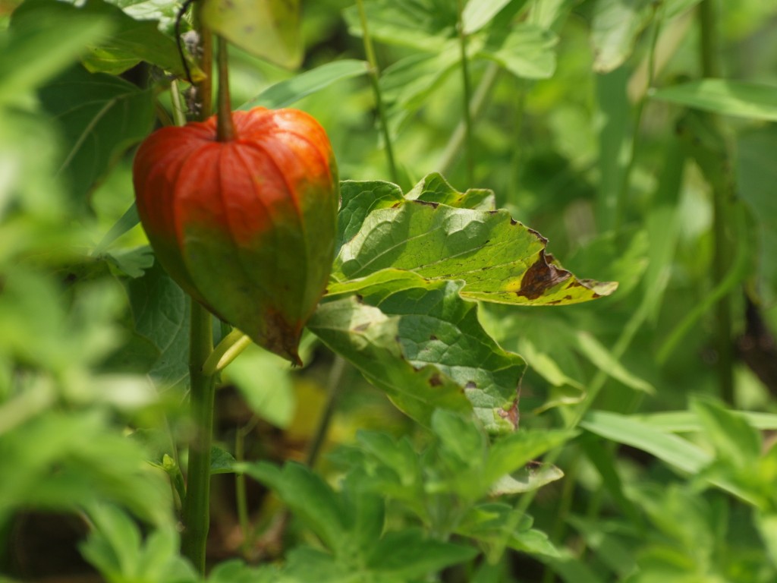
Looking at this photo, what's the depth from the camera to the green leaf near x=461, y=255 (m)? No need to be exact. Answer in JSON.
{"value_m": 0.28}
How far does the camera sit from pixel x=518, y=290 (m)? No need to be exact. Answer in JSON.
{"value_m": 0.28}
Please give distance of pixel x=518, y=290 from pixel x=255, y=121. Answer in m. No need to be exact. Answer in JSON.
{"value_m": 0.07}
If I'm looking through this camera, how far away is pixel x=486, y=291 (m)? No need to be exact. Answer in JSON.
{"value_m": 0.29}
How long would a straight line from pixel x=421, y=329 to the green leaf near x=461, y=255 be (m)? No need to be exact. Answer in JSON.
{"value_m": 0.02}
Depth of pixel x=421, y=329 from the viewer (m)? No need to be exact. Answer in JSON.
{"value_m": 0.28}
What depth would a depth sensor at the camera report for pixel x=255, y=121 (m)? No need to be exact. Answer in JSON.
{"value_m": 0.25}
